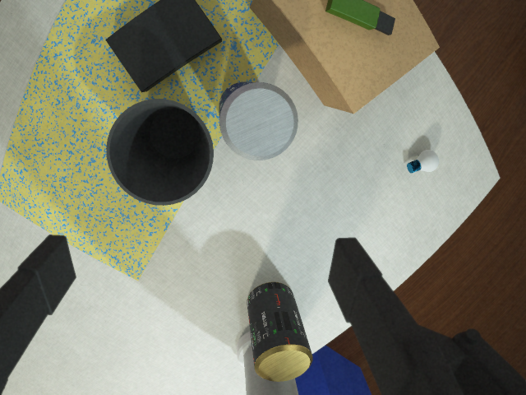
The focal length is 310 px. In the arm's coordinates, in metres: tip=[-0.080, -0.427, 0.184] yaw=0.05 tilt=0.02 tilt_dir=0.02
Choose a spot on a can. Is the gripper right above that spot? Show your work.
Can: at (257, 120)
Where the gripper would land: (208, 162)
Offset right in the image ~ 0.033 m
Offset up in the image ~ 0.037 m
Image right, in the arm's axes = (cos(yaw), sin(yaw)) = (cos(0.05), sin(0.05)) = (0.999, 0.050)
Image up, in the arm's axes = (-sin(yaw), cos(yaw)) = (-0.050, 0.999)
Move = offset right * image right + offset up * image up = 0.033 * (0.999, 0.050) + 0.037 * (-0.050, 0.999) = (0.031, 0.039) m
Goal = tip + move = (-0.080, -0.427) + (0.031, 0.039) = (-0.049, -0.388) m
Distance to move = sqrt(0.031**2 + 0.039**2) = 0.050 m
Lined up (within 0.02 m)? 0.050 >= 0.02, so no
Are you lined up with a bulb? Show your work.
Bulb: at (424, 162)
Where the gripper would land: (208, 162)
Offset right in the image ~ 0.259 m
Offset up in the image ~ -0.015 m
Image right, in the arm's axes = (cos(yaw), sin(yaw)) = (cos(0.05), sin(0.05)) = (0.999, 0.050)
Image up, in the arm's axes = (-sin(yaw), cos(yaw)) = (-0.050, 0.999)
Move = offset right * image right + offset up * image up = 0.259 * (0.999, 0.050) + (-0.015) * (-0.050, 0.999) = (0.259, -0.002) m
Goal = tip + move = (-0.080, -0.427) + (0.259, -0.002) = (0.179, -0.429) m
Distance to move = sqrt(0.259**2 + (-0.002)**2) = 0.259 m
Lined up (within 0.02 m)? 0.259 >= 0.02, so no
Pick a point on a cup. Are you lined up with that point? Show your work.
Cup: at (159, 151)
Where the gripper would land: (208, 162)
Offset right in the image ~ -0.057 m
Offset up in the image ~ -0.012 m (measured parallel to the ground, though from here the point appears above the landing spot)
Image right, in the arm's axes = (cos(yaw), sin(yaw)) = (cos(0.05), sin(0.05)) = (0.999, 0.050)
Image up, in the arm's axes = (-sin(yaw), cos(yaw)) = (-0.050, 0.999)
Move = offset right * image right + offset up * image up = -0.057 * (0.999, 0.050) + (-0.012) * (-0.050, 0.999) = (-0.056, -0.015) m
Goal = tip + move = (-0.080, -0.427) + (-0.056, -0.015) = (-0.136, -0.442) m
Distance to move = sqrt((-0.056)**2 + (-0.015)**2) = 0.058 m
Lined up (within 0.02 m)? 0.058 >= 0.02, so no
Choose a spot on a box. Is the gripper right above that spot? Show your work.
Box: at (163, 40)
Where the gripper would land: (208, 162)
Offset right in the image ~ -0.046 m
Offset up in the image ~ 0.105 m
Image right, in the arm's axes = (cos(yaw), sin(yaw)) = (cos(0.05), sin(0.05)) = (0.999, 0.050)
Image up, in the arm's axes = (-sin(yaw), cos(yaw)) = (-0.050, 0.999)
Move = offset right * image right + offset up * image up = -0.046 * (0.999, 0.050) + 0.105 * (-0.050, 0.999) = (-0.051, 0.103) m
Goal = tip + move = (-0.080, -0.427) + (-0.051, 0.103) = (-0.131, -0.324) m
Distance to move = sqrt((-0.051)**2 + 0.103**2) = 0.115 m
Lined up (within 0.02 m)? 0.115 >= 0.02, so no
